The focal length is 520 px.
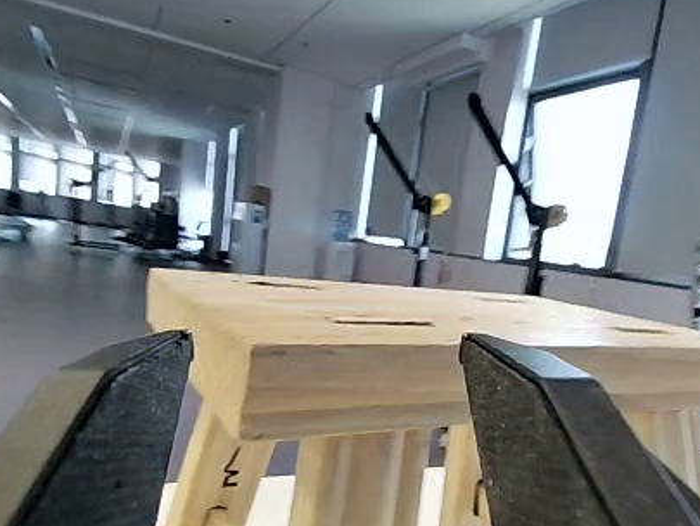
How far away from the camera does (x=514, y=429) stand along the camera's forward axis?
7.6cm

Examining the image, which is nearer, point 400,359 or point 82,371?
point 82,371

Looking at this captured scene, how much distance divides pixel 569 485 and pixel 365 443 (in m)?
0.093

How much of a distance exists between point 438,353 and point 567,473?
76 millimetres

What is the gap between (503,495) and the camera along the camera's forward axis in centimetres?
7.9

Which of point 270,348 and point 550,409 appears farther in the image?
point 270,348

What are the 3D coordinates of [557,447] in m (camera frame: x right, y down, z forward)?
(0.026, 0.023, 0.064)

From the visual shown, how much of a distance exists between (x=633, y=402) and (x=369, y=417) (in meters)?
0.114

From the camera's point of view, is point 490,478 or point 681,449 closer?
point 490,478

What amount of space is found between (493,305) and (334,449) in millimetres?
124

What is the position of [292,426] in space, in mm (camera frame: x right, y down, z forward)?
(-14, 39, 122)

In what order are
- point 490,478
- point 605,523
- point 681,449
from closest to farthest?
1. point 605,523
2. point 490,478
3. point 681,449

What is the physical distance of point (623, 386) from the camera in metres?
0.184

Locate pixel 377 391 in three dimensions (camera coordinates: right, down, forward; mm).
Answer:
(7, 33, 130)

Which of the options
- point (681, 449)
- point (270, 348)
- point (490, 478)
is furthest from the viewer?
point (681, 449)

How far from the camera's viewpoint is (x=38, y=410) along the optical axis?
6.4 centimetres

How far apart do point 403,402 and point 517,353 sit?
0.056 metres

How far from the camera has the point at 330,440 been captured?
146mm

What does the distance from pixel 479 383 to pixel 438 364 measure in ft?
0.154

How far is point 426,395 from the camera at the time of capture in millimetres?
137

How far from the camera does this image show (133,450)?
0.243ft

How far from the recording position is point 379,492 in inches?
5.93

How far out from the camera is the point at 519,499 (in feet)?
0.243
